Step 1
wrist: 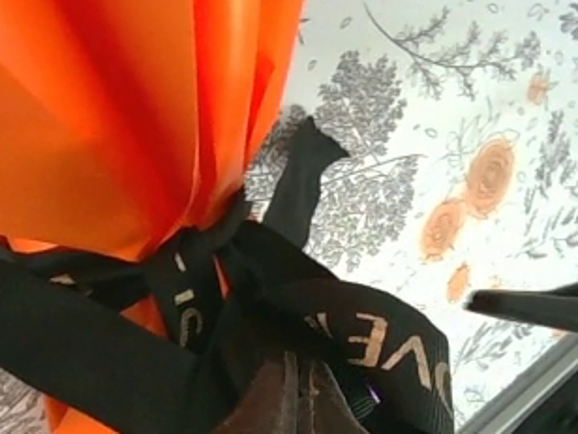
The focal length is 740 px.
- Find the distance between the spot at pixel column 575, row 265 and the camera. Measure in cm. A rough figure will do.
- It's 47 cm away.
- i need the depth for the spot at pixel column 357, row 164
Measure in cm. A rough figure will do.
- Estimated at 30 cm.
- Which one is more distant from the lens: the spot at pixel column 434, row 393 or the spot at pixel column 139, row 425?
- That would be the spot at pixel column 139, row 425.
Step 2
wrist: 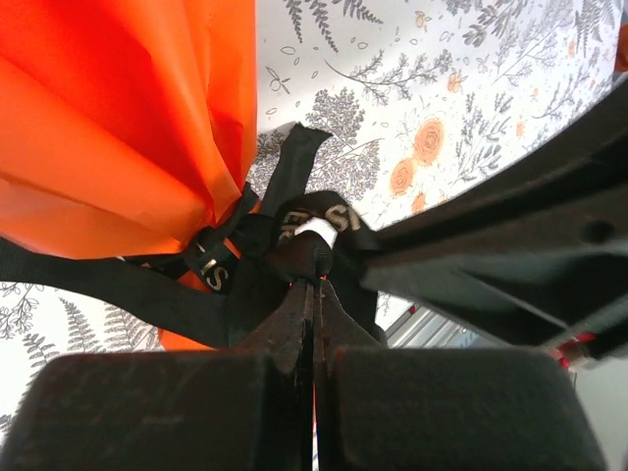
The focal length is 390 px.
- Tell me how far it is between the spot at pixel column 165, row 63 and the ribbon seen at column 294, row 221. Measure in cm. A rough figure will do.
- Just about 7 cm.
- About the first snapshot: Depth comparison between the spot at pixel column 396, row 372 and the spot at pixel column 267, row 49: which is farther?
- I think the spot at pixel column 267, row 49.
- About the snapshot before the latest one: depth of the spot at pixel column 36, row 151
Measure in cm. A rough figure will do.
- I'd say 14 cm.
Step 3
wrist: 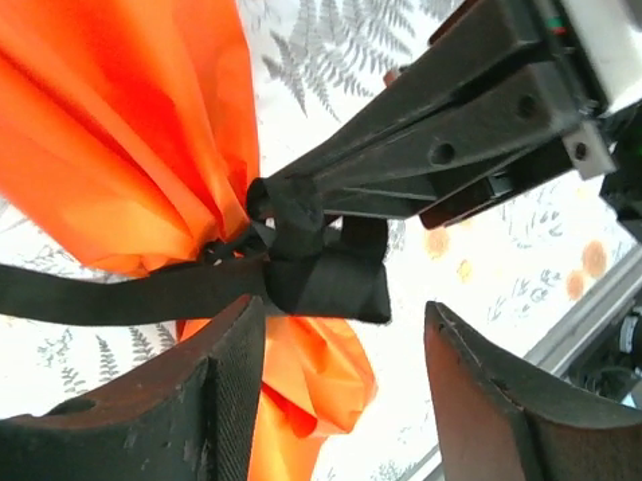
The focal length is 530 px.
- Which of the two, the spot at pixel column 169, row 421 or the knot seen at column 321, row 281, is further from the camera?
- The more distant is the knot seen at column 321, row 281.
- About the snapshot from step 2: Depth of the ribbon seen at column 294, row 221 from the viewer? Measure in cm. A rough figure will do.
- Approximately 16 cm.
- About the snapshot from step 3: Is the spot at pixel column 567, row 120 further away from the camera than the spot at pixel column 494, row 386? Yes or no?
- yes
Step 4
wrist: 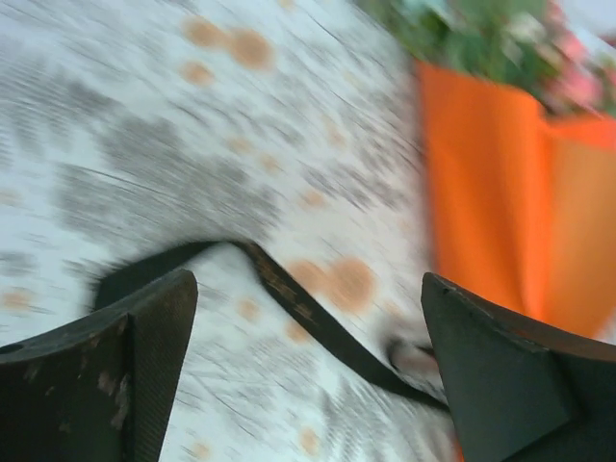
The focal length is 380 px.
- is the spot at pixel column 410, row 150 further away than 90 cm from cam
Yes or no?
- no
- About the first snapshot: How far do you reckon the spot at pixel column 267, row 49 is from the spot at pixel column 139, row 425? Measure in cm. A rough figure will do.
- About 9 cm.
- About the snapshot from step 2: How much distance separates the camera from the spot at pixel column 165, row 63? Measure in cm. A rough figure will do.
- The depth is 12 cm.
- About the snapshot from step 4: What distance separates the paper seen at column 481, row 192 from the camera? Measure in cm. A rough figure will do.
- Its depth is about 30 cm.
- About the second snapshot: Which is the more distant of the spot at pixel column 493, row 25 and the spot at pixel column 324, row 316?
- The spot at pixel column 493, row 25 sits farther back.
